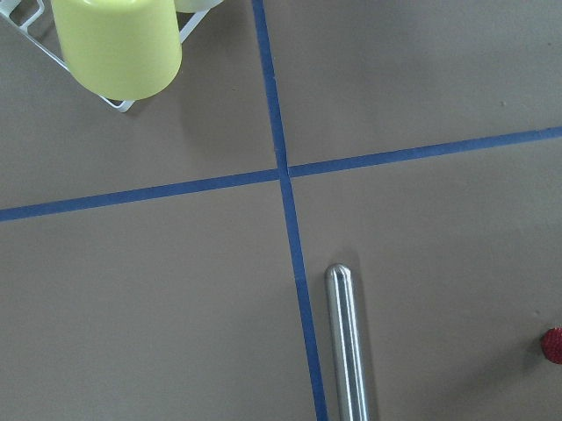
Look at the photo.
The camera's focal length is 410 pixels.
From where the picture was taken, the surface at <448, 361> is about 0.36 meters away.
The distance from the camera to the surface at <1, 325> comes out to 0.34 meters.
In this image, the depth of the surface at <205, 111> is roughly 0.35 meters.
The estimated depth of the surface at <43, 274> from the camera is 0.34 meters.
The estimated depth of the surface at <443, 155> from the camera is 0.36 meters.
